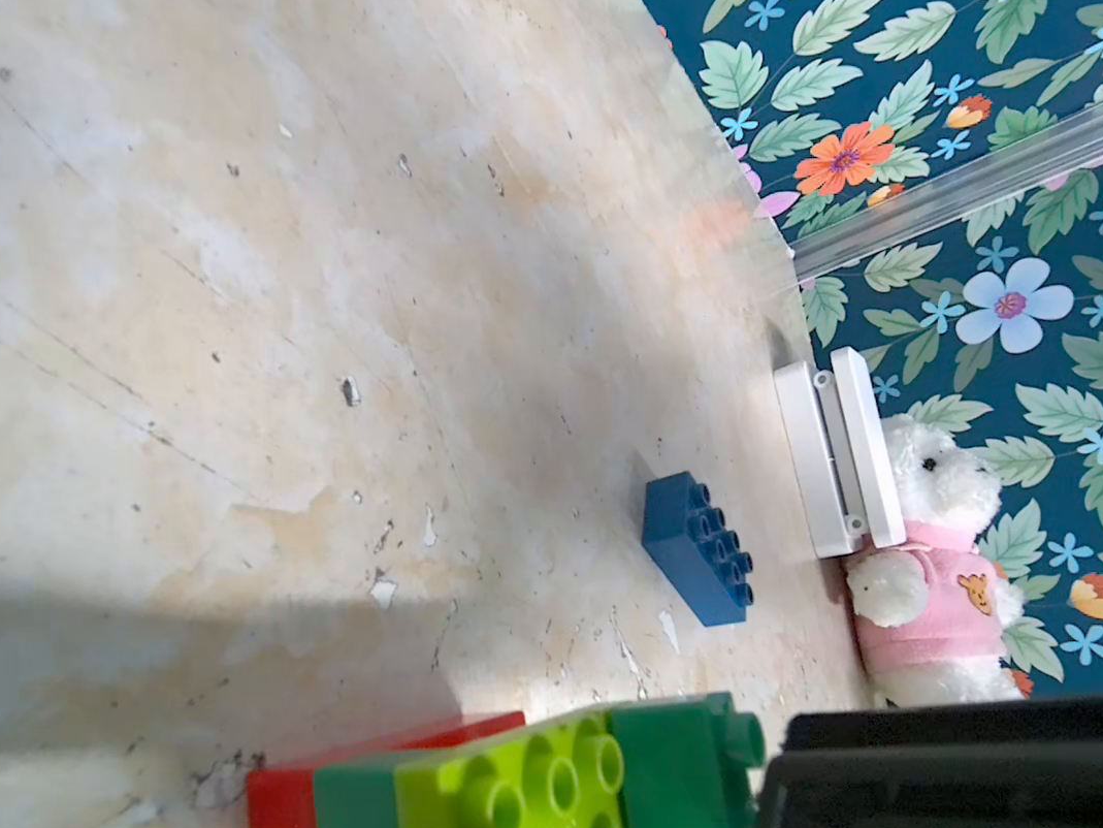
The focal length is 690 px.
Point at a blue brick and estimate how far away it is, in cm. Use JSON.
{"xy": [688, 538], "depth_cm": 25.4}
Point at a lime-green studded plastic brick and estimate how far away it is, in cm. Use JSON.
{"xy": [516, 796], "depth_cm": 9.3}
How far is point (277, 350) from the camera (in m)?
0.144
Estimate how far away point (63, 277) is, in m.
0.113
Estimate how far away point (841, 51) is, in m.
0.562
